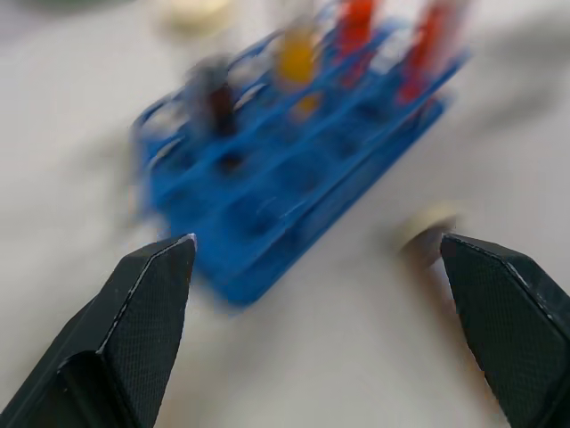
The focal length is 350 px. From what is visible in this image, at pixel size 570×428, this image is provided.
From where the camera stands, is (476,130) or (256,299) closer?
(256,299)

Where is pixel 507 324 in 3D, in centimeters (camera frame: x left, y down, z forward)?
(-4.6, 2.3, 7.2)

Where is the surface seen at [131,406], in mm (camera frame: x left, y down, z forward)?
(27, 34, 62)

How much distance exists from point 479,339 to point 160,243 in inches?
3.16

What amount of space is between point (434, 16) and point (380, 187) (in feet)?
0.36

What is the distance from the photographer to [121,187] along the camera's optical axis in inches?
9.51

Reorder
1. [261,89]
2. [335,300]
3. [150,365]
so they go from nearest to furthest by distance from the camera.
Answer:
[150,365]
[335,300]
[261,89]

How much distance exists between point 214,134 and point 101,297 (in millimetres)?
156

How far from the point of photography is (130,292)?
0.07 metres

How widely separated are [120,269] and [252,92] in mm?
189

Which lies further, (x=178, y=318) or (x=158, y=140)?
(x=158, y=140)

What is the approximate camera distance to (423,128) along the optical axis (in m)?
0.27

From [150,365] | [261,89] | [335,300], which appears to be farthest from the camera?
[261,89]

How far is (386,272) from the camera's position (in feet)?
0.66

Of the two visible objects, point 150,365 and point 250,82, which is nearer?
point 150,365

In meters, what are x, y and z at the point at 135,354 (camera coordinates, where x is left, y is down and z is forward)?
(0.028, 0.026, 0.064)

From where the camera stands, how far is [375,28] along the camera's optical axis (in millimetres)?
260

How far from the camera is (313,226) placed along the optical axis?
8.54 inches

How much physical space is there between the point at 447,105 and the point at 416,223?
12.2cm

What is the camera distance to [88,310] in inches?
2.48

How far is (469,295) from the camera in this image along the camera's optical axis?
0.09m

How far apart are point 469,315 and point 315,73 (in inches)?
7.73

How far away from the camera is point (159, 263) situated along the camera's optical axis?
0.08m
